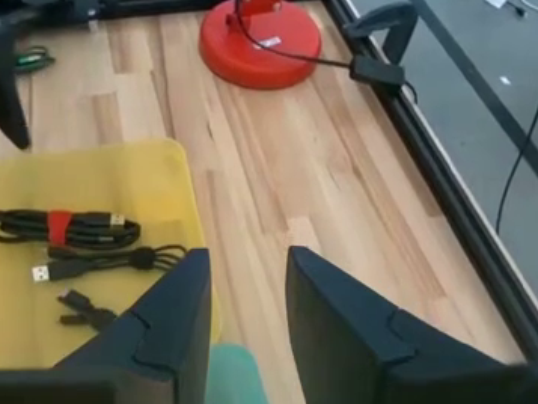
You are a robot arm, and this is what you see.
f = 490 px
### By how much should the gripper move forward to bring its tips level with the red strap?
Something like 28.9 centimeters.

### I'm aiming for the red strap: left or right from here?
For the red strap, it's left.

